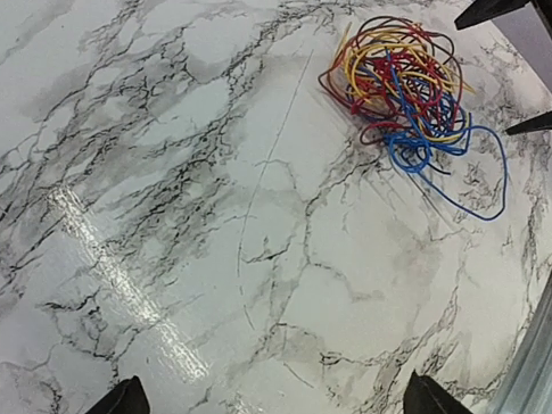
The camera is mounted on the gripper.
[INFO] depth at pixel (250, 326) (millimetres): 200
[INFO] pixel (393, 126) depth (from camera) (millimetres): 279
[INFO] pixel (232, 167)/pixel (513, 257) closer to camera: pixel (232, 167)
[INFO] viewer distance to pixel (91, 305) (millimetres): 176
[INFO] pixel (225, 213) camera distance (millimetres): 217
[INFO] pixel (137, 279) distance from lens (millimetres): 189
